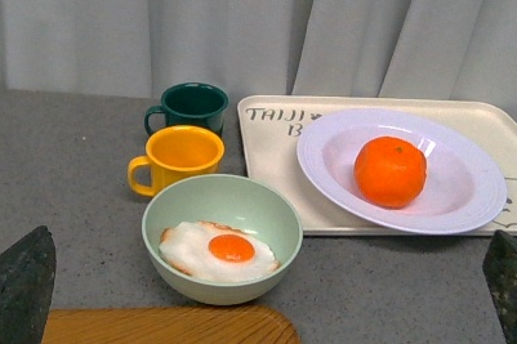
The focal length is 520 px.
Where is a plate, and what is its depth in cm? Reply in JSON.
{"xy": [460, 199], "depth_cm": 55.9}
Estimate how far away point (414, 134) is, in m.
0.64
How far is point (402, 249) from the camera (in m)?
0.50
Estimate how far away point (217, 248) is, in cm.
44.6
